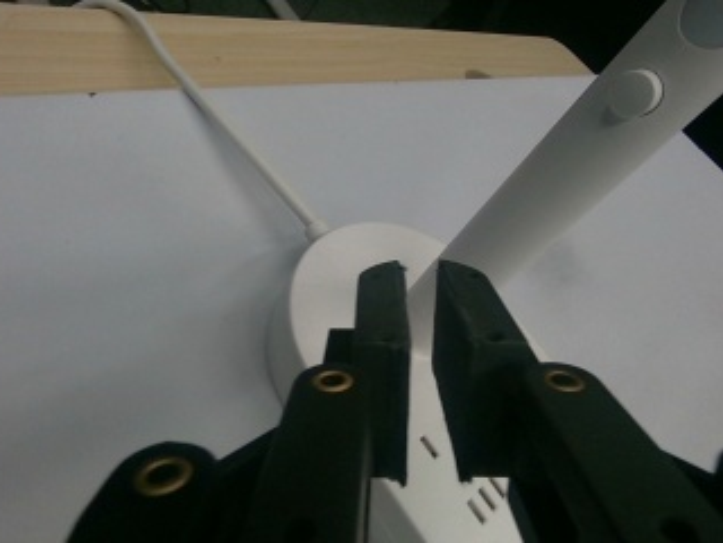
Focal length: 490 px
Give the depth of the surface at (x=274, y=164) relative to the camera. Answer: About 9.8 in
Give the depth of the surface at (x=53, y=186) relative to the camera. Answer: About 7.5 in
Give the depth of the surface at (x=50, y=170) relative to the camera. Answer: About 7.7 in
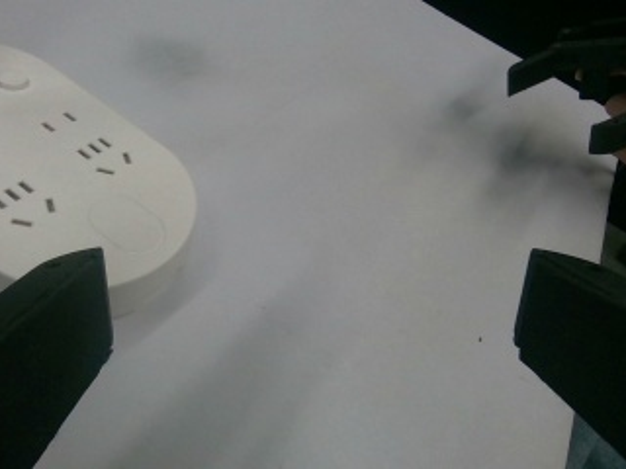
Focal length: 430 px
Give the depth of the surface at (x=274, y=272) relative to the camera. Answer: About 9.2 in
Give the depth of the surface at (x=360, y=446) relative to the camera. Answer: About 7.6 in
Give the depth of the surface at (x=339, y=450) relative to the camera. Answer: About 7.5 in
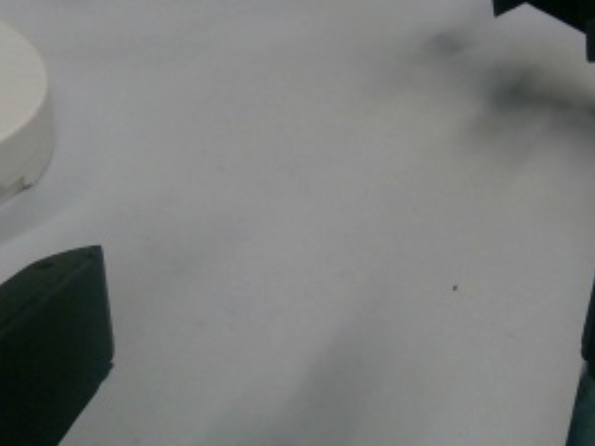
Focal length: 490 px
Give the depth of the surface at (x=496, y=188) relative to the camera. Answer: About 10.8 in
Give the depth of the surface at (x=334, y=336) relative to the camera. Answer: About 7.1 in
Give the depth of the surface at (x=533, y=406) relative to the camera. Answer: About 7.3 in
